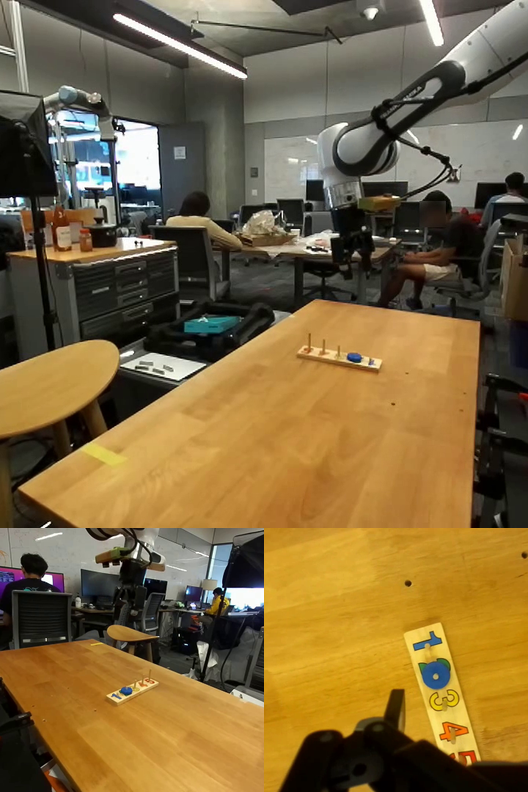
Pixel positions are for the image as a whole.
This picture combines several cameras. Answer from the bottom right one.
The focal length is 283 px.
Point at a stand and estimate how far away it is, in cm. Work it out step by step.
Pixel: (447, 716)
Edges: (424, 702), (461, 691)
Apparent span = sqrt((461 - 424)^2 + (702 - 691)^2) = 39 px
Actual span: about 5.5 cm
Depth = focal length * actual span / apparent span = 283 * 5.5 / 39 = 39.9 cm
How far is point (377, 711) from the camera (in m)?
0.406
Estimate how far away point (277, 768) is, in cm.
42.7
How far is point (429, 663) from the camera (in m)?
0.386
